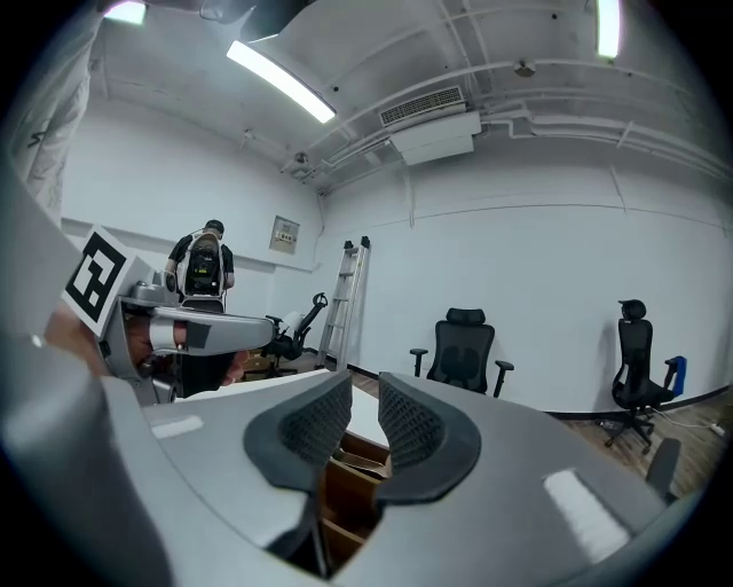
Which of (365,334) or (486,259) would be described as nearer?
(486,259)

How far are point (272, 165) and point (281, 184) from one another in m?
1.166

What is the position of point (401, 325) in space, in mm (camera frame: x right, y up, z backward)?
(1596, -1447, -6535)

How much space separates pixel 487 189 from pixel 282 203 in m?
9.590

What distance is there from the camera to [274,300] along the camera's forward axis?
329.51 inches

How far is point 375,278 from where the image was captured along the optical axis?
7.557 meters

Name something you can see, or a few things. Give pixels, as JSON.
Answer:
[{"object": "standing person", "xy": [204, 269]}]

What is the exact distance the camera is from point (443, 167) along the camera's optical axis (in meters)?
6.193

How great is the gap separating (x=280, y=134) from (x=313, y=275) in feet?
25.167

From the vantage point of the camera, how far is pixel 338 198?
9.804 meters

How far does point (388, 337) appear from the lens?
6.773 meters

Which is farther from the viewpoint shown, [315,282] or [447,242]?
[315,282]

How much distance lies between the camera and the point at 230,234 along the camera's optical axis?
6.527 meters

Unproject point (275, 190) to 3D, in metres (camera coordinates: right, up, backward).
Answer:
(-4.524, 5.171, -7.980)

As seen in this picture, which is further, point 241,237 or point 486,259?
point 241,237

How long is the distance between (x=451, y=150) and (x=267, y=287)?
10142 mm

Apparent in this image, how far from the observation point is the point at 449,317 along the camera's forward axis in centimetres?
460.5

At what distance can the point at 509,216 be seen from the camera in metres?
4.604
